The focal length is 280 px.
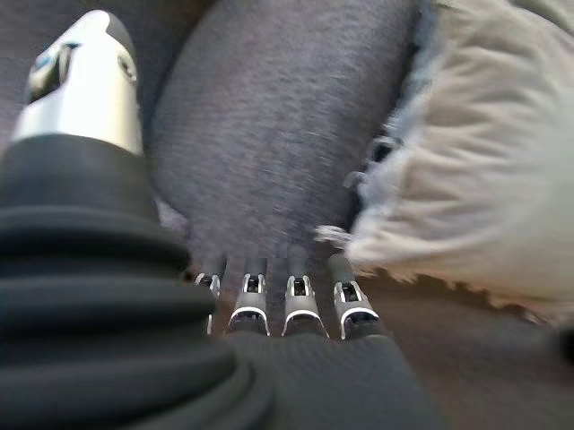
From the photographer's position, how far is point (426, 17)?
280 millimetres

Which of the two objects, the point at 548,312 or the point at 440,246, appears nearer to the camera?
the point at 440,246

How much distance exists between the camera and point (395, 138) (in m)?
0.27

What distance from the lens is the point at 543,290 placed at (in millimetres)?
323

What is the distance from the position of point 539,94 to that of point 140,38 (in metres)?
0.62

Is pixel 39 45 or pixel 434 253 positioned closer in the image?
pixel 434 253

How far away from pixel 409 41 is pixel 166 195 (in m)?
0.36

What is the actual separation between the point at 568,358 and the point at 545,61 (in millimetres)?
346

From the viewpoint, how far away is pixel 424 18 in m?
0.28

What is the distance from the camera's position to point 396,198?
0.24 metres

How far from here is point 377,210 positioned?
25.5 cm

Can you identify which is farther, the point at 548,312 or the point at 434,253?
the point at 548,312

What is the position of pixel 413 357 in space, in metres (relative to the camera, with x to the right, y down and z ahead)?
(0.222, 0.240, 0.438)

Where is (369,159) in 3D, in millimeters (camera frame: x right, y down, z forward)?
(103, -41, 287)

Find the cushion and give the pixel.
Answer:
[475,188]

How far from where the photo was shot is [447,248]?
0.824 ft

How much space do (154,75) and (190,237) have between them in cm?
44.5

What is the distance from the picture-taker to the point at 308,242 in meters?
0.27
